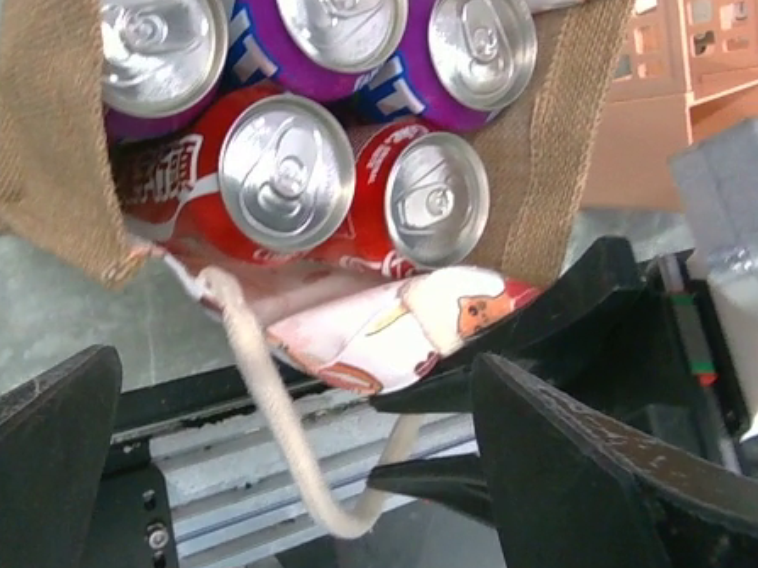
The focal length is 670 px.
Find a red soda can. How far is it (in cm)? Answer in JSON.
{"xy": [256, 182], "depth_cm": 22.2}
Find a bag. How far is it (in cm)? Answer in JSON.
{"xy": [56, 200], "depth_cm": 21.7}
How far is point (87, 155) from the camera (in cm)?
17.9
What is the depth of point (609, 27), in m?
0.253
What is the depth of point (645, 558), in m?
0.071
